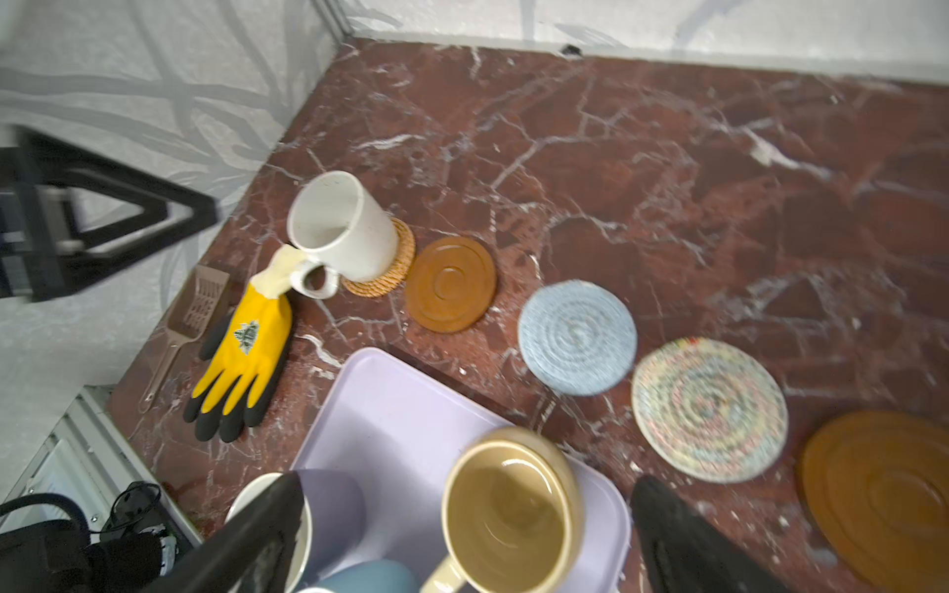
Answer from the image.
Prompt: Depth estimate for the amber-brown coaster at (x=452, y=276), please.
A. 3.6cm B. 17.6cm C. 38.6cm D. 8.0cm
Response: C.

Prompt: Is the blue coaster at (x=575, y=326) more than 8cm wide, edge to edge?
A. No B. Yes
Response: B.

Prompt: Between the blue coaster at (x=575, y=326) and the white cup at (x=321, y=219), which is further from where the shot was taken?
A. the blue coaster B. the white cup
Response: B.

